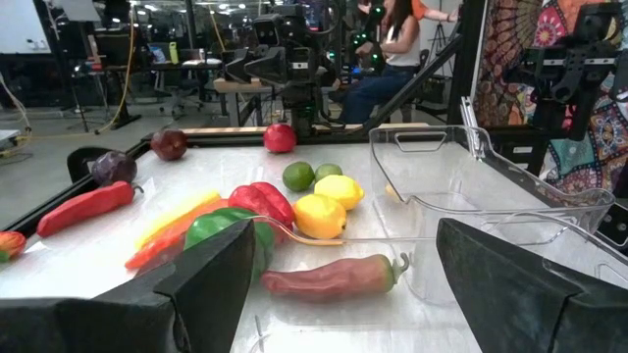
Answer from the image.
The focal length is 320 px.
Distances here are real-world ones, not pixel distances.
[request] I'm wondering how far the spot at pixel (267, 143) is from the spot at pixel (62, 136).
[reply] About 422 centimeters
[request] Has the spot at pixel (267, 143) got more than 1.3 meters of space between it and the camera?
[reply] Nope
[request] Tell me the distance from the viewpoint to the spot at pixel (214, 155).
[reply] About 69 centimeters
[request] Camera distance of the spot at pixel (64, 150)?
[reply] About 327 centimeters
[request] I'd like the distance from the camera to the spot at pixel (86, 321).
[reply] About 4 centimeters
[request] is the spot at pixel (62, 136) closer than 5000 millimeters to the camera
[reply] Yep
